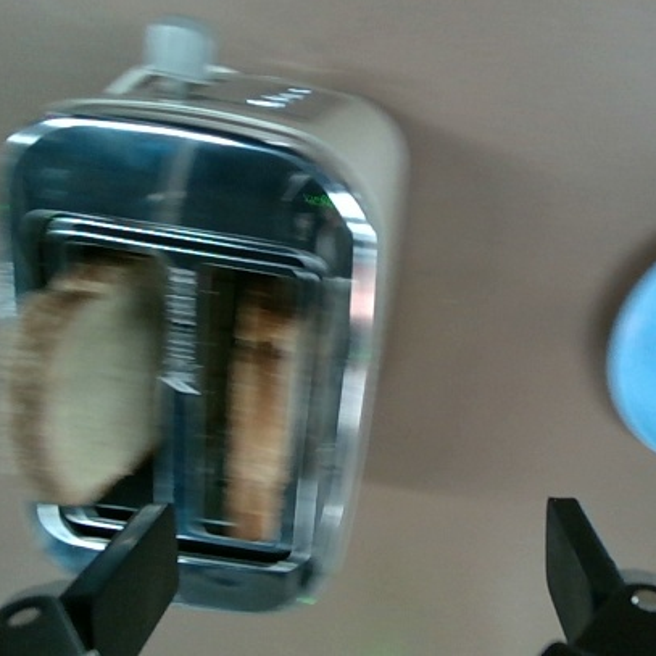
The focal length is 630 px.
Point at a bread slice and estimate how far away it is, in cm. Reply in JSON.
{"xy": [74, 366], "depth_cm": 22.9}
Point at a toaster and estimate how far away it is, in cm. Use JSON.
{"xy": [218, 173], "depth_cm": 22.7}
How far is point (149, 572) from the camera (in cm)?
13.4
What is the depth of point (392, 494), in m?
0.505
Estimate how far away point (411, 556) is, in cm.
53.0
